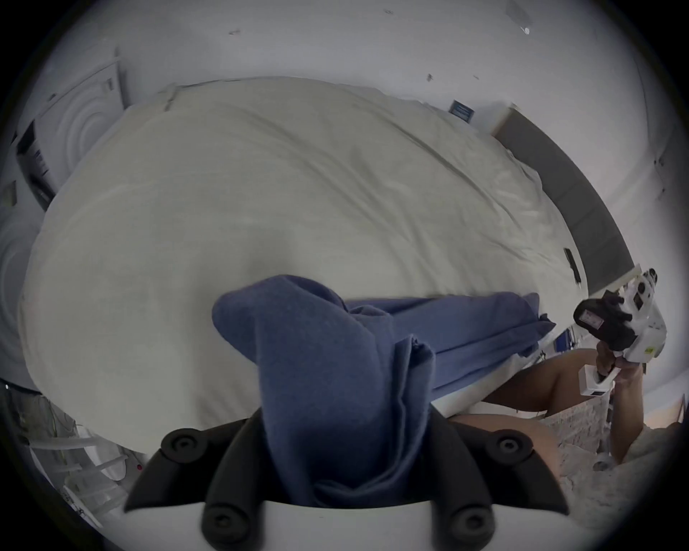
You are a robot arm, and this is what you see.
What's the depth of point (432,127) in this frame (centimetres)? Roughly is fine. 61
depth from camera for point (359,267)
Answer in centimetres. Roughly is fine. 28
How much distance separates the camera from point (181,385) (centimetres)? Roughly is fine. 18
